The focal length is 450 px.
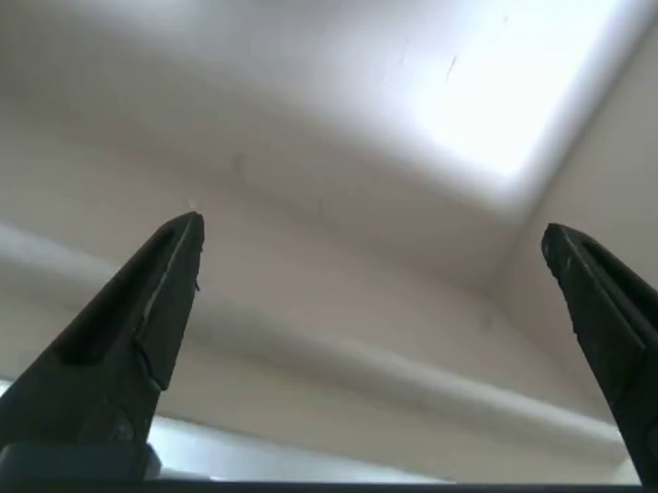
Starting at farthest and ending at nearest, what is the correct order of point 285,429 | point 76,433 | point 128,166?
point 128,166 → point 285,429 → point 76,433

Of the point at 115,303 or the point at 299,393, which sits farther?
the point at 299,393

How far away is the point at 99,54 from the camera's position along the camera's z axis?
0.220m

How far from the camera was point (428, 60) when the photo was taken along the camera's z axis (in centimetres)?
24.0

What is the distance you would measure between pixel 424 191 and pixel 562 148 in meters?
0.088

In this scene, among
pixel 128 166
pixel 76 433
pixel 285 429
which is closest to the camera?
pixel 76 433

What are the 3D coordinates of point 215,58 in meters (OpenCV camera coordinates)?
(-0.057, -0.095, 0.226)

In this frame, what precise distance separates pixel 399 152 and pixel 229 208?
0.101 meters

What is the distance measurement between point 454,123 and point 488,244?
0.271ft

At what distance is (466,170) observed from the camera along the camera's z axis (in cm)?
26.6

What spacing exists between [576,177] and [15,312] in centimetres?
27.4

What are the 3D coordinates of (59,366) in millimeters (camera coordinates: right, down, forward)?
(-44, 20, 75)

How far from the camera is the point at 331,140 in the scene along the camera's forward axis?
248mm

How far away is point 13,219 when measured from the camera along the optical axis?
14.5 centimetres

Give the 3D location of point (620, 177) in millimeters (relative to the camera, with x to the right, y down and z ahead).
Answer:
(157, -37, 234)

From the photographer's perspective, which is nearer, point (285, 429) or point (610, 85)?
point (285, 429)

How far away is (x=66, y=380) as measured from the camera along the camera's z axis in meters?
0.072

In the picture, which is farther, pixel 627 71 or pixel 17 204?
pixel 627 71

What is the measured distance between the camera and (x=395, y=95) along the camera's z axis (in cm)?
24.5

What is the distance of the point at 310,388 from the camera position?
15.7 centimetres

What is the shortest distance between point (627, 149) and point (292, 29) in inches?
7.44

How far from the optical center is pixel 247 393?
141mm

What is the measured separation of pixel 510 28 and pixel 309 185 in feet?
0.454
